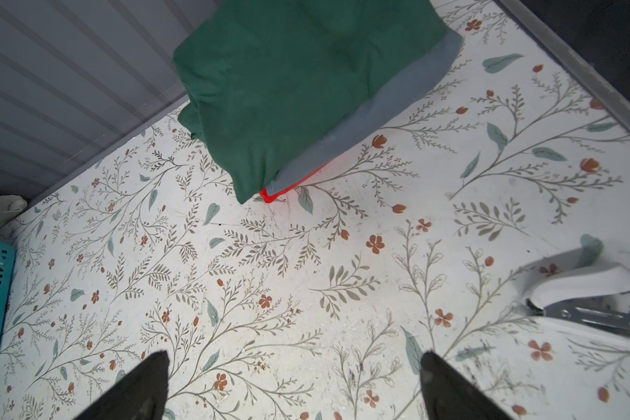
How far forward along the gripper's axis does the white stapler seen at (579, 286) sit relative to the gripper's fingertips (inches)? Leave out the unit.
2.7
Looking at the gripper, is the white stapler seen at (579, 286) off to its left or its right?
right
